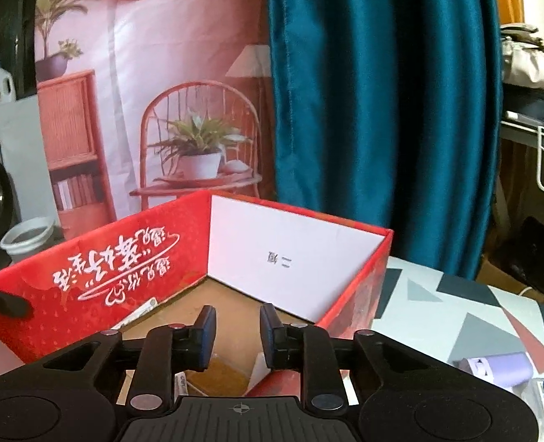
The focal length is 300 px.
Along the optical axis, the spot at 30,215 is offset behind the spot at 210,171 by 581 mm.
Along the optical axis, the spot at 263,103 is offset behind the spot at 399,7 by 669 mm.
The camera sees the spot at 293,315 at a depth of 339 mm.
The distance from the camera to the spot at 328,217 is 300 mm.
